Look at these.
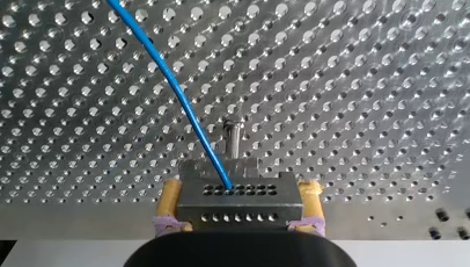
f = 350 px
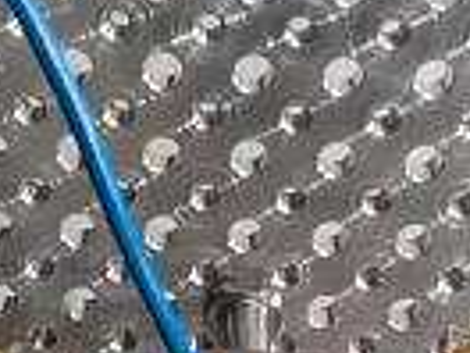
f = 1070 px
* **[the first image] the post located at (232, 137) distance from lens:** 12 in
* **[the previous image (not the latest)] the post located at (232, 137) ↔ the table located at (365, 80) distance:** 5 in
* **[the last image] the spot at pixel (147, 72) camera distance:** 9 in
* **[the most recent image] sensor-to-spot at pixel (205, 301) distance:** 10 in
